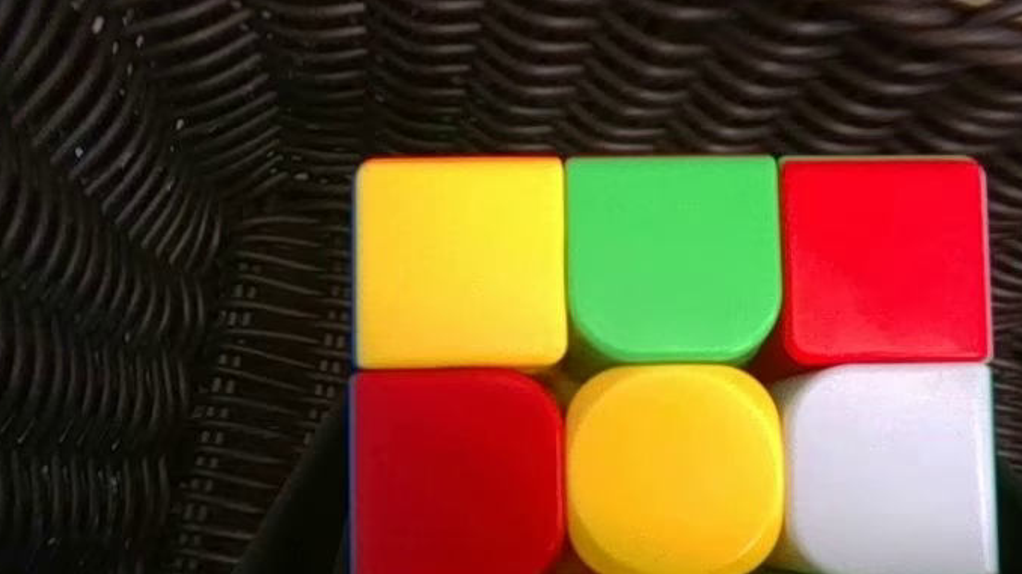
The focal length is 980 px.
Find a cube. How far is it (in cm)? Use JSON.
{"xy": [674, 479], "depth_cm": 8.1}
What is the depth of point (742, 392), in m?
0.081
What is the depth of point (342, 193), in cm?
22.6
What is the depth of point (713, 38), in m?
0.168
